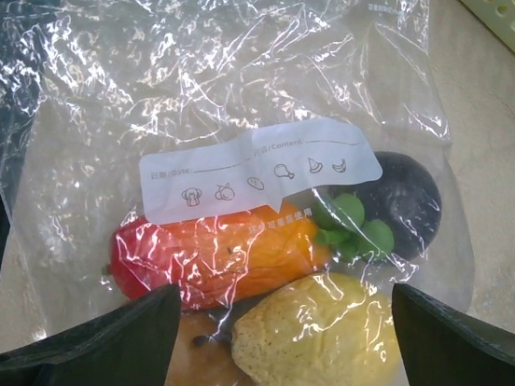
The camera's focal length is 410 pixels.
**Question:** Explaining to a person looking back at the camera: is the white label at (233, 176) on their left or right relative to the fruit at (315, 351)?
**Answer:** Right

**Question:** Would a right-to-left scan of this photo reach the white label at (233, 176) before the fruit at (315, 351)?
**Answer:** No

